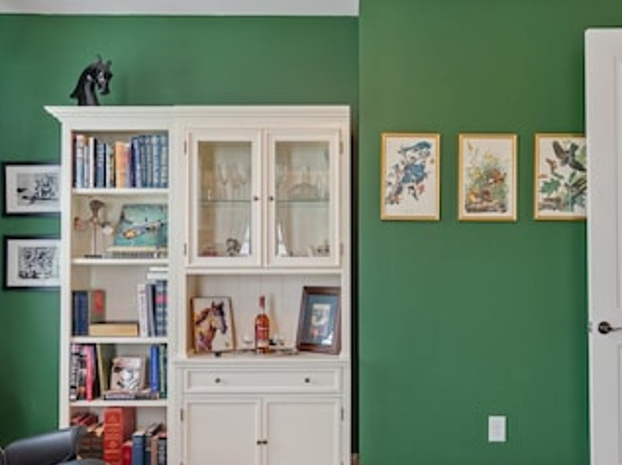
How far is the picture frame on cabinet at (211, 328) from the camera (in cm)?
354.7
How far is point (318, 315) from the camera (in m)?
3.520
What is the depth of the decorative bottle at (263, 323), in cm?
353.7
